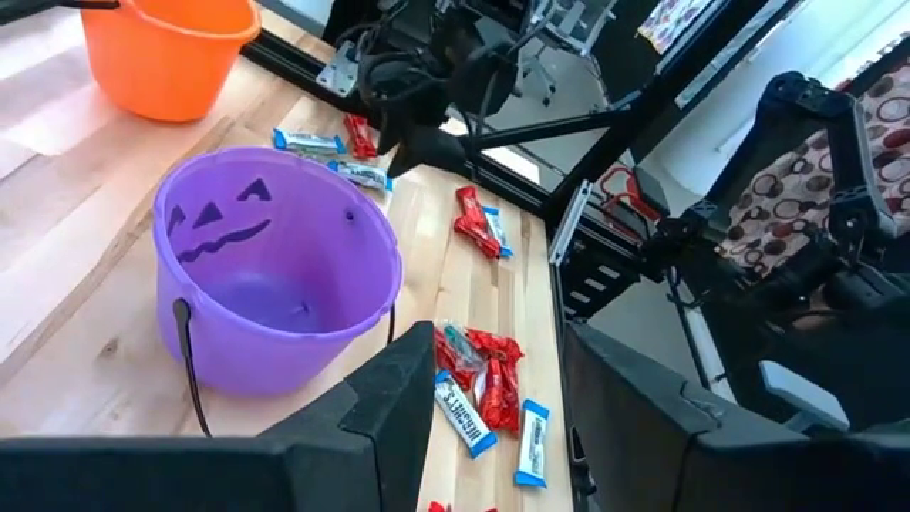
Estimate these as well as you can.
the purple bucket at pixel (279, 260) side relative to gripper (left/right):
Left
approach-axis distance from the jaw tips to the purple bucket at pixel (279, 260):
31.9 cm
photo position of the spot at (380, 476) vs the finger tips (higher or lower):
Lower
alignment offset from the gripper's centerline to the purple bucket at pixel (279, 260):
18.4 cm to the left, 9.6 cm down
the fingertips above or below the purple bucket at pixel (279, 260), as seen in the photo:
Below
